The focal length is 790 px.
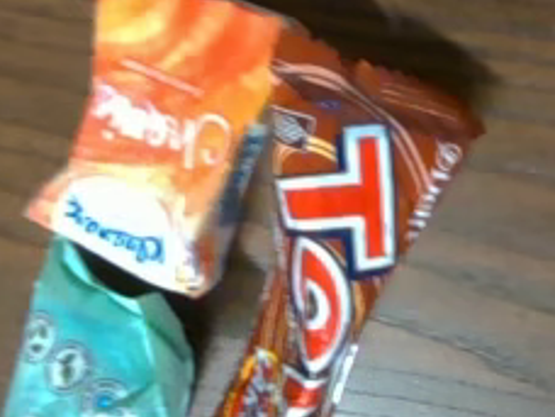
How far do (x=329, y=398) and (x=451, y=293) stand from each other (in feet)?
0.14

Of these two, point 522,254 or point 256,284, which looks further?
point 256,284

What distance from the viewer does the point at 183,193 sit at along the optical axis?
0.629 feet

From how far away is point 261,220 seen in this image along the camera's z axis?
0.733 ft

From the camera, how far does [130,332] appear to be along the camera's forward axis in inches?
8.25

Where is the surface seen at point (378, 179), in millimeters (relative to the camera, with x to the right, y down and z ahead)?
(23, -6, 182)

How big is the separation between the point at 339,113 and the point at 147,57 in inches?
1.86

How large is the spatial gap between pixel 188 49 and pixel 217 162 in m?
0.03

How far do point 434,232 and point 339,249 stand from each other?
3.9 centimetres

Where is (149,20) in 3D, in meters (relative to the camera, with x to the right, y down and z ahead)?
(-0.030, -0.043, 0.191)

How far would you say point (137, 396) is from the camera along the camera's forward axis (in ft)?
0.66

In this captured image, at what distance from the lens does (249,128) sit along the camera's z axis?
0.20 metres

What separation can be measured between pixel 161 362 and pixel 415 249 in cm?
7.4

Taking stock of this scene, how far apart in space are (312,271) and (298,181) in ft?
0.07

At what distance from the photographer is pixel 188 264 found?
7.73 inches

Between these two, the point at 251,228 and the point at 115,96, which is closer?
the point at 115,96

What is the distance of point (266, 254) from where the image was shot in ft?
0.74

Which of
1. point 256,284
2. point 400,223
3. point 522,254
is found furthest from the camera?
point 256,284

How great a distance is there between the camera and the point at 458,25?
202 mm

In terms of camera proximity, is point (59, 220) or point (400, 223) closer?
point (400, 223)

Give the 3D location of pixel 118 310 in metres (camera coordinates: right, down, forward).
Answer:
(-0.043, 0.028, 0.212)

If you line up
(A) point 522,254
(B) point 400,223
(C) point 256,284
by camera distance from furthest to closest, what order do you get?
(C) point 256,284 → (A) point 522,254 → (B) point 400,223

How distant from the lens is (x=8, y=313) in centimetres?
25.1
